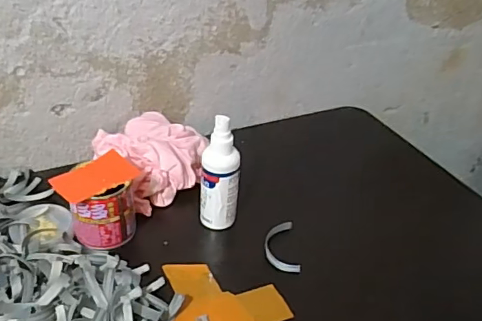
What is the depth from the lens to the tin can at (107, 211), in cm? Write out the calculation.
Edge pixels: (109, 188), (109, 250)
Physical span across the line of sight ~ 6.4 cm
Apparent span = 250 - 188 = 62 px
Focal length ~ 500 px
Distance = focal length * physical span / apparent span = 500 * 6.4 / 62 = 51.6 cm
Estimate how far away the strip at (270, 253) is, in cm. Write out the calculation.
Edge pixels: (281, 222), (291, 273)
Physical span across the line of sight ~ 5.5 cm
Apparent span = sqrt((291 - 281)**2 + (273 - 222)**2) = 52 px
Distance = focal length * physical span / apparent span = 500 * 5.5 / 52 = 52.9 cm
